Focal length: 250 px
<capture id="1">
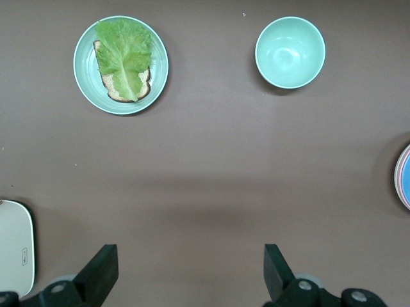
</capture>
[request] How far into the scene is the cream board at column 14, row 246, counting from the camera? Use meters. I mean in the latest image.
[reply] 0.543
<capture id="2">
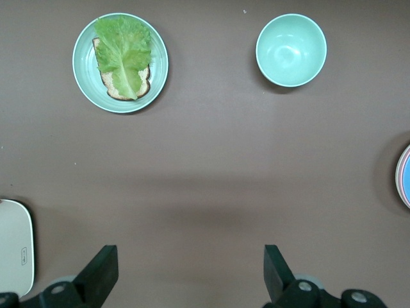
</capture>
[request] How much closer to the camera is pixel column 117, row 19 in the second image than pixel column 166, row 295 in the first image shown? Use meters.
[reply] 0.102
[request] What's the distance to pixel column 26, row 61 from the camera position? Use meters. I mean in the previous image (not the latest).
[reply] 0.538
